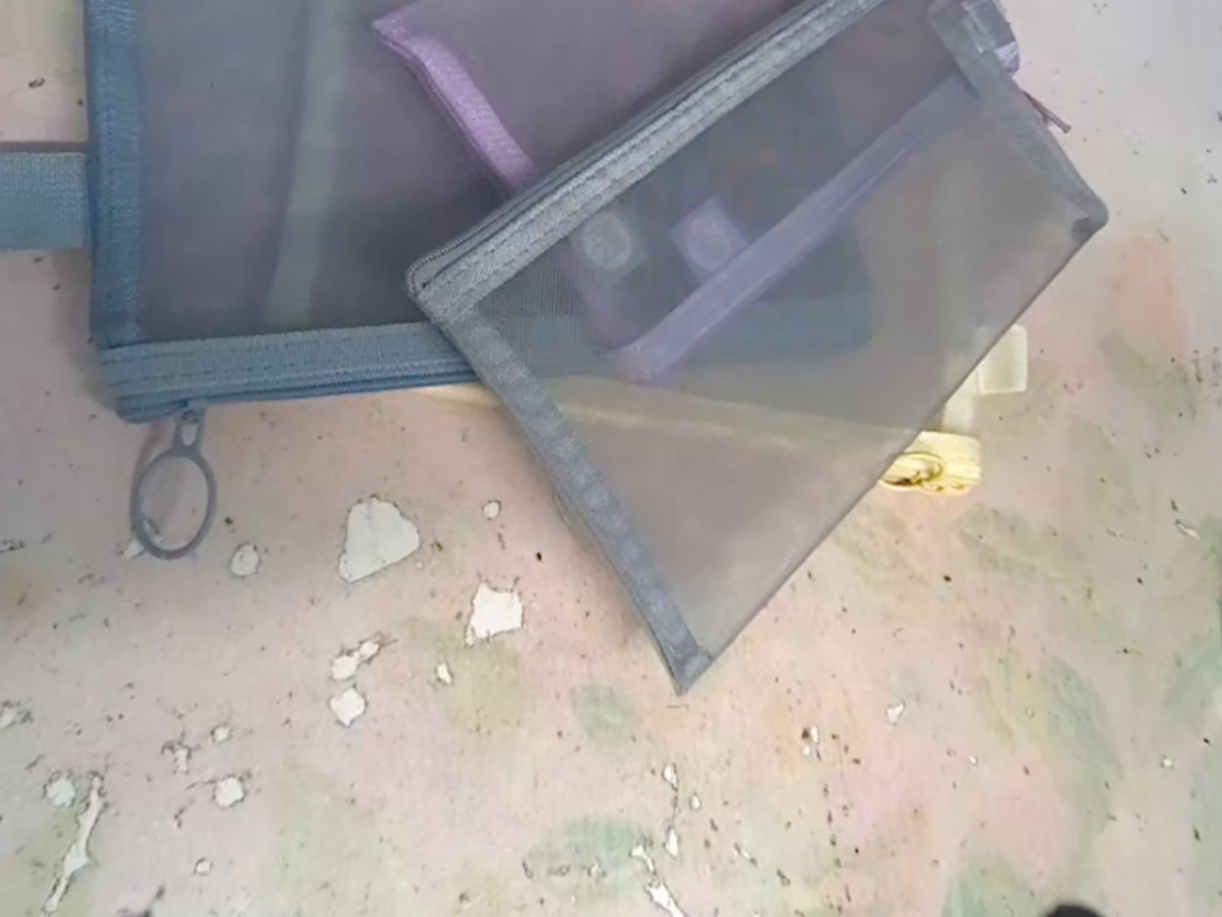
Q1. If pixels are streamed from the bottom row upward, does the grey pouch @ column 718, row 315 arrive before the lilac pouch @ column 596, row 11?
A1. yes

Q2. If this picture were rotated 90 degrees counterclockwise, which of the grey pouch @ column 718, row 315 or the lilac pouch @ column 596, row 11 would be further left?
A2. the lilac pouch

